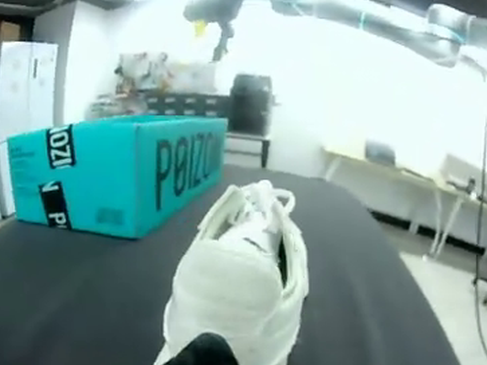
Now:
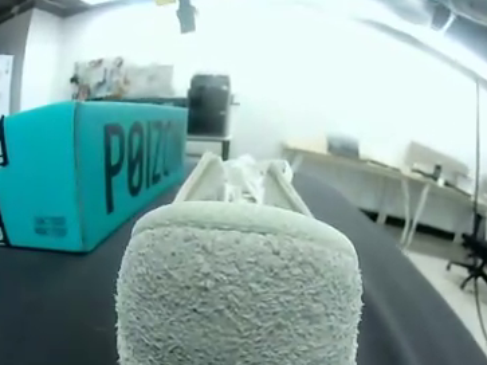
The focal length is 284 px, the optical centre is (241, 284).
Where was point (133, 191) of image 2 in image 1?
[177, 191]
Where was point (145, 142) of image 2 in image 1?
[189, 153]
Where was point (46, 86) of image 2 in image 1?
[91, 75]
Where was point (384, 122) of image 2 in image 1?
[421, 132]
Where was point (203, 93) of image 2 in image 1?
[245, 93]
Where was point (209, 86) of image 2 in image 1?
[251, 87]
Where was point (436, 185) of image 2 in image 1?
[469, 199]
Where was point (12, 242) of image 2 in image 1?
[74, 226]
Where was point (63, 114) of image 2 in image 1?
[126, 132]
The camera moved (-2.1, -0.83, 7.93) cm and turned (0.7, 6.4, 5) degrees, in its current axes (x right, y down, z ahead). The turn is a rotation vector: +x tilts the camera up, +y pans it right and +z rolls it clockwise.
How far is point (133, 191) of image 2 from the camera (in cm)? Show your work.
In image 1: (177, 191)
Lens distortion: too large to triangulate
Depth by eye ≈ 34.7 cm
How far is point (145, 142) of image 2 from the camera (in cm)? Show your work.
In image 1: (189, 153)
Lens distortion: too large to triangulate
Depth by eye ≈ 34.9 cm
